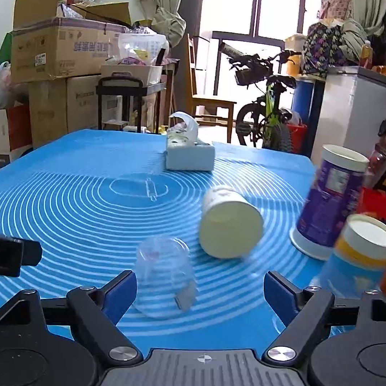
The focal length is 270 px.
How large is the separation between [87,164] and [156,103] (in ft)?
4.15

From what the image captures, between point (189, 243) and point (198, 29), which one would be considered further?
point (198, 29)

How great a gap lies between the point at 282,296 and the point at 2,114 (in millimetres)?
1221

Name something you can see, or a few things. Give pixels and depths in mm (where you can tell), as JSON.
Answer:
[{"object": "tissue box", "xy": [189, 153], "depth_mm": 483}, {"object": "clear plastic cup", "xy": [165, 278]}, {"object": "blue mat", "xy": [61, 206], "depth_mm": 354}, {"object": "white paper cup", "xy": [230, 225], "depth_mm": 265}, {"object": "purple cup", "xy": [327, 198], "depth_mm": 265}, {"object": "yellow-and-blue cup", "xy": [358, 254], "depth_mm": 183}]

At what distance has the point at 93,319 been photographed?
0.07m

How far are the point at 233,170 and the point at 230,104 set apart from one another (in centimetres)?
153.1

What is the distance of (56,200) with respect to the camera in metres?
0.37

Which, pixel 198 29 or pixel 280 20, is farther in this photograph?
pixel 280 20

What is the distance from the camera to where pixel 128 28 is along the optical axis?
1094mm

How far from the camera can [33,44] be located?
2.379ft

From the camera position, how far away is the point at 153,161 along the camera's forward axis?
538 millimetres

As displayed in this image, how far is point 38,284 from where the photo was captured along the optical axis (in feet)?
0.71

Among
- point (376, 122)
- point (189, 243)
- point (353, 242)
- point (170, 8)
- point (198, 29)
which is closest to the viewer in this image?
point (353, 242)

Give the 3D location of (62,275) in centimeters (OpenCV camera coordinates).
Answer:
(-13.0, 7.9, 23.4)

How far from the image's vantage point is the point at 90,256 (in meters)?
0.26

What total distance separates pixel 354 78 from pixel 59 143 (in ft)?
4.49

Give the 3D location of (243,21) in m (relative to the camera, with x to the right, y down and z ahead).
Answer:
(0.545, -1.978, 2.591)

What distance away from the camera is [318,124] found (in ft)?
5.83
